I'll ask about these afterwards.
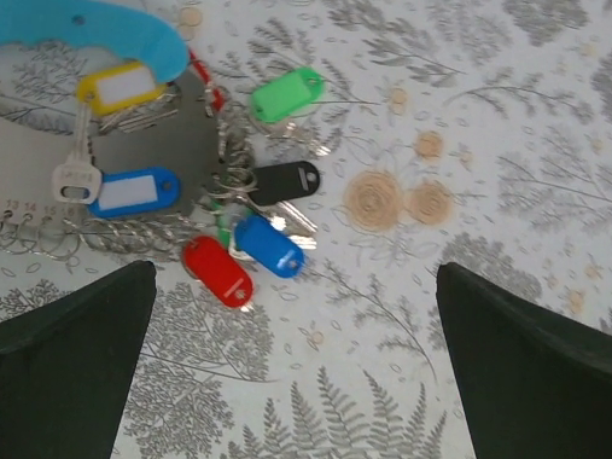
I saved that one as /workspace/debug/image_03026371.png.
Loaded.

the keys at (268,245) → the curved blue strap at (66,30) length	16 cm
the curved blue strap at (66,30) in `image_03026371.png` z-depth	24 cm
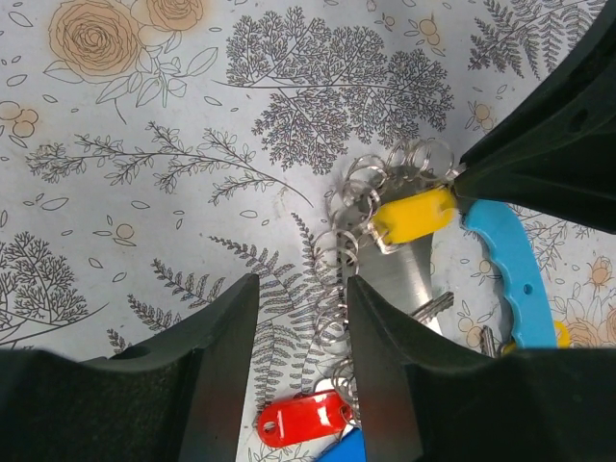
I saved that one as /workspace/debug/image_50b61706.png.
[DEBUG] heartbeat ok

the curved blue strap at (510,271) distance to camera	22 cm
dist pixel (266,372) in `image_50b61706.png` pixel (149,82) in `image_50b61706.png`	15 cm
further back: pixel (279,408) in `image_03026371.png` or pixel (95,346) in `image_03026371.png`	pixel (279,408) in `image_03026371.png`
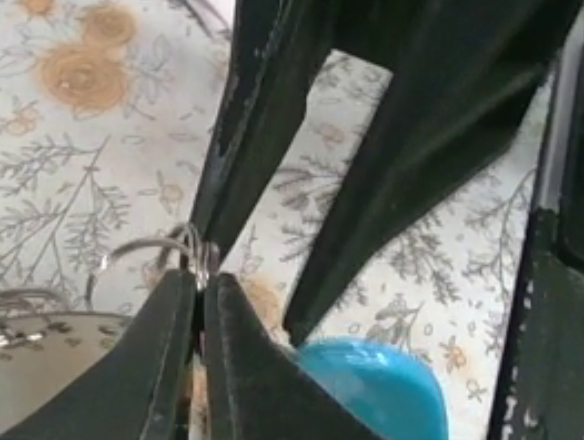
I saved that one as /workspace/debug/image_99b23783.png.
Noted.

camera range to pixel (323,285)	16 cm
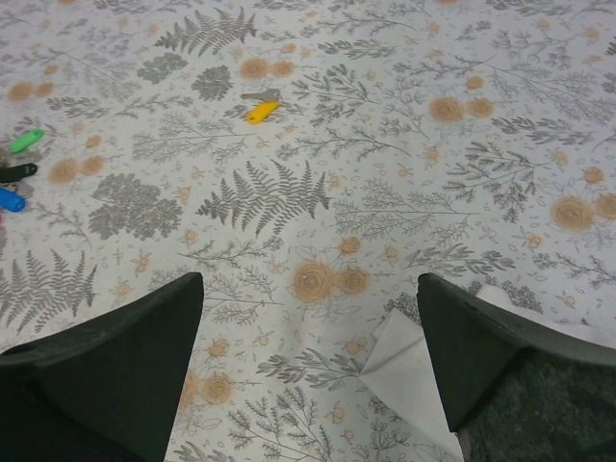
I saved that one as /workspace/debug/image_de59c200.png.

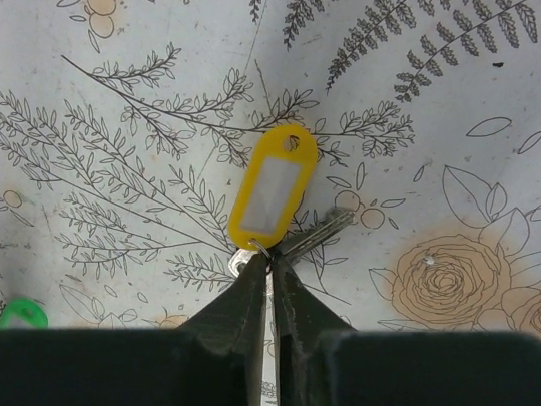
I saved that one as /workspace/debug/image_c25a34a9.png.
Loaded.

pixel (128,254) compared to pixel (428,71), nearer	pixel (428,71)
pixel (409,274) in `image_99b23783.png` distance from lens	41 cm
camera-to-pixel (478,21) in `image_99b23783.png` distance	15 cm
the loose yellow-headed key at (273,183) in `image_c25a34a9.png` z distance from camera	13 cm
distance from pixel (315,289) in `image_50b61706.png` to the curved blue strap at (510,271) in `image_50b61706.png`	12 cm
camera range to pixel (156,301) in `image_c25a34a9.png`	17 cm
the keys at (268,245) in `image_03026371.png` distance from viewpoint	27 cm
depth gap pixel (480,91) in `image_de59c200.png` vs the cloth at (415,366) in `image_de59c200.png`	12 cm
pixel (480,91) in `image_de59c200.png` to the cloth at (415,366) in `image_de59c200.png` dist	34 cm
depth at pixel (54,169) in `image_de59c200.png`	49 cm
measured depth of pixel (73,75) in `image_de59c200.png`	55 cm
